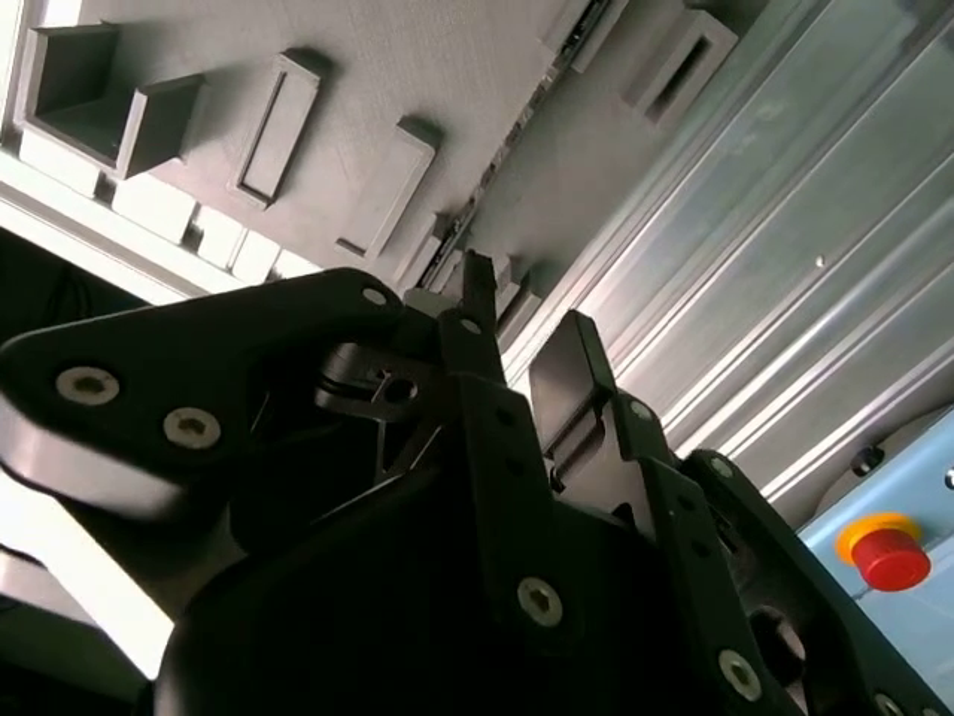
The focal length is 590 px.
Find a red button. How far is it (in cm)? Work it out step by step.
Position in the image: (892, 563)
Endpoints: (864, 576), (917, 544)
Apparent size = √((917 − 864)² + (576 − 544)²) = 62 px
Physical size ≈ 2.7 cm
Distance from the camera = focal length × physical size / apparent size = 590 × 2.7 / 62 = 25.7 cm
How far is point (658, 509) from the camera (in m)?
0.093
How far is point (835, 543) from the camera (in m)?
0.285
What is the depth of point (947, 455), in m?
0.256
